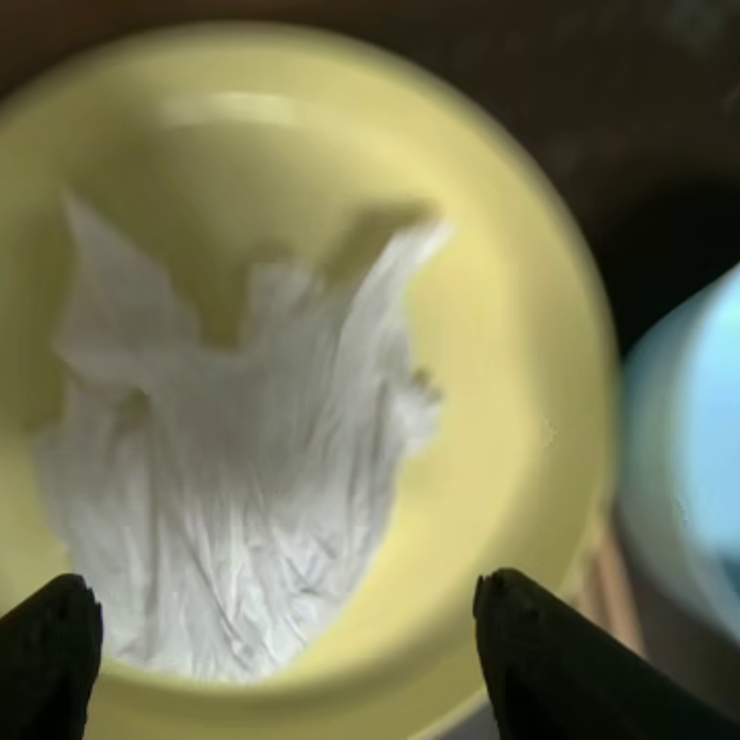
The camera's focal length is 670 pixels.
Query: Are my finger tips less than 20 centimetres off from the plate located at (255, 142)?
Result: yes
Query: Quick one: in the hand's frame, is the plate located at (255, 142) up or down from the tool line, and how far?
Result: up 4.8 centimetres
